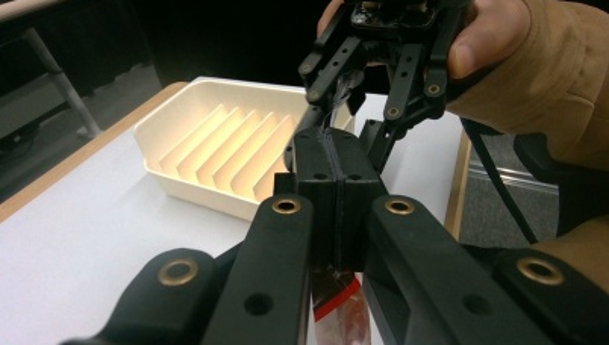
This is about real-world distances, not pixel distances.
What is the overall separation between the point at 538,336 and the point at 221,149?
35.8 cm

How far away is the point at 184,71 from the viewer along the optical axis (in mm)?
1389

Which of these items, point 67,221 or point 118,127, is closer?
point 67,221

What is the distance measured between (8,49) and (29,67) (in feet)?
0.335

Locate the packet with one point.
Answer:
(335, 301)

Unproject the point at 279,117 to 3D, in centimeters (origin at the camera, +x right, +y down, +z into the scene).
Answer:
(-3.1, -6.9, 41.3)

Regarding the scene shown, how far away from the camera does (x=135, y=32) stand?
2.285 metres

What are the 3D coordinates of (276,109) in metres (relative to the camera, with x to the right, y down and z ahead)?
(-0.035, -0.078, 0.408)

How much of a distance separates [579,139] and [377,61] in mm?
209

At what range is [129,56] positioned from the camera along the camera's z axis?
2.289m

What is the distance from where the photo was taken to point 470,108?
0.841 ft

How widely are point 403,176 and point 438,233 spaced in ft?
1.099

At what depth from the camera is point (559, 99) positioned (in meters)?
0.248

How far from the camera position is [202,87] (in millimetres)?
439

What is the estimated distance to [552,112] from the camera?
259 mm

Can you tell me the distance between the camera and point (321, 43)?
200 mm

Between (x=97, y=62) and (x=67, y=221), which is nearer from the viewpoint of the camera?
(x=67, y=221)
